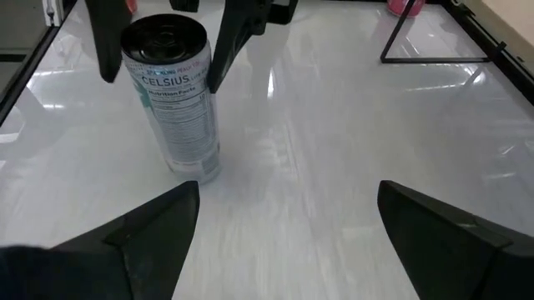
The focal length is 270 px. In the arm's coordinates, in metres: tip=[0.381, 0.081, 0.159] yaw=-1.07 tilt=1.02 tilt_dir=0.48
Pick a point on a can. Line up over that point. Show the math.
Can: pixel (163, 40)
Where the gripper would land: (275, 283)
Gap right in the picture ≈ -0.077 m
Gap up in the picture ≈ 0.106 m
Picture right, in the arm's axes = (cos(yaw), sin(yaw)) = (cos(-1.07), sin(-1.07)) = (0.480, -0.877)
Picture up, in the arm's axes = (-sin(yaw), cos(yaw)) = (0.877, 0.480)
Move = gap right × picture right + gap up × picture up = -0.077 × (0.480, -0.877) + 0.106 × (0.877, 0.480) = (0.056, 0.118) m
New position = tip + move = (0.381, 0.081) + (0.056, 0.118) = (0.437, 0.199) m
Length of the move = √(0.056² + 0.118²) = 0.131 m
Lined up before moving (within 0.02 m)? 0.131 ≥ 0.02, so no
